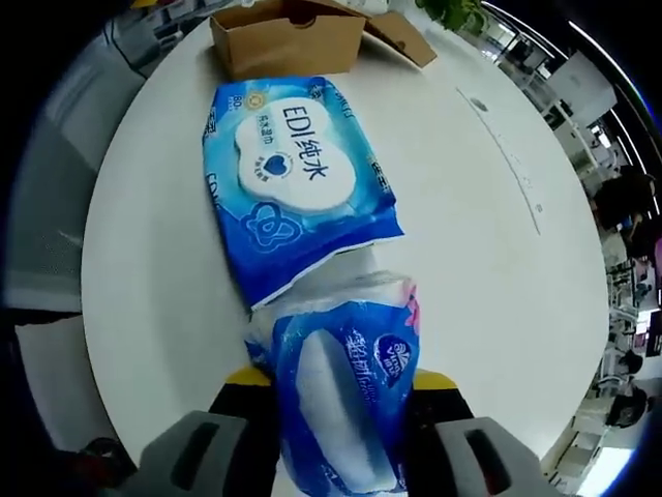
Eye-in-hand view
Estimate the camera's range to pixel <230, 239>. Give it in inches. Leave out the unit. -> 4.3
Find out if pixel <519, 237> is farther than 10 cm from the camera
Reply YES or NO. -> YES
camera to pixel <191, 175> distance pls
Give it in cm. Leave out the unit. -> 14.4
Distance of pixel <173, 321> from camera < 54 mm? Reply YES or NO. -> NO
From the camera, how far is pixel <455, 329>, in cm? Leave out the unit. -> 15.7
